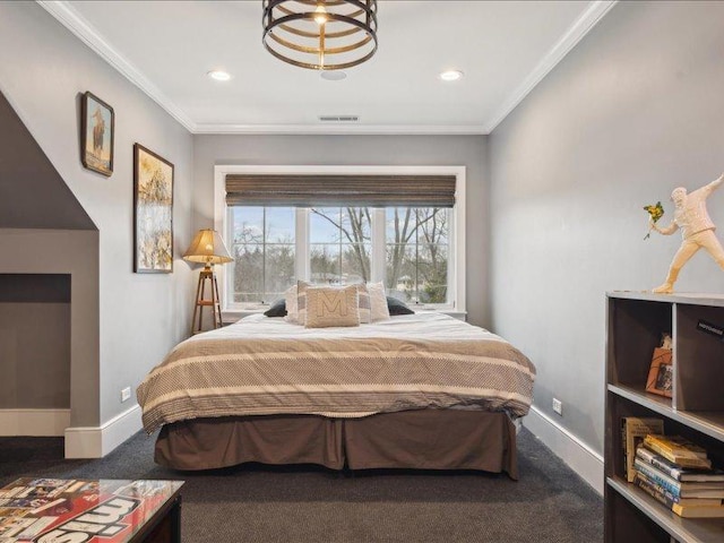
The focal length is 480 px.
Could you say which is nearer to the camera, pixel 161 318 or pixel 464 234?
pixel 161 318

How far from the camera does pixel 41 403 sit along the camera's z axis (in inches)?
130

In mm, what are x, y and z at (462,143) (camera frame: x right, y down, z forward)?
(969, -1243, 4668)

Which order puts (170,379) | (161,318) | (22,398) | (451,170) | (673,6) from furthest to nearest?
(451,170)
(161,318)
(22,398)
(170,379)
(673,6)

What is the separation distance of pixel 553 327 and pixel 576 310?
35 cm

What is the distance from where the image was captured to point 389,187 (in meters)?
4.64

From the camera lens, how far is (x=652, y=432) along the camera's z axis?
170 cm

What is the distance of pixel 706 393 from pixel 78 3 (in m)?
3.28

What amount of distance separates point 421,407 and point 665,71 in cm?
192

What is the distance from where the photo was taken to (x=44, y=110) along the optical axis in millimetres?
2504

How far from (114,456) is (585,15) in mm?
3731

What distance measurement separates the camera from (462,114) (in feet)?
14.0

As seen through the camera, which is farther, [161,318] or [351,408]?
[161,318]

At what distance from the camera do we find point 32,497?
1482mm

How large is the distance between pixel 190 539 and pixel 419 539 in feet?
3.15

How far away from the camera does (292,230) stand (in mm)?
4836

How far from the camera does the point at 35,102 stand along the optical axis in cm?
243

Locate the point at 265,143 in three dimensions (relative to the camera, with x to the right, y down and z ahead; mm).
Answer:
(-936, -1243, 4668)

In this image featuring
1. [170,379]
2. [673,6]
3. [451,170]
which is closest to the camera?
[673,6]

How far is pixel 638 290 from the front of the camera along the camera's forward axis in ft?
7.22

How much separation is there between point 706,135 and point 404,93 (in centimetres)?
236

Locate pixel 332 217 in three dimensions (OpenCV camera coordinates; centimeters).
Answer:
(-30, -54, 484)

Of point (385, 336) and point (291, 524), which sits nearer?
point (291, 524)
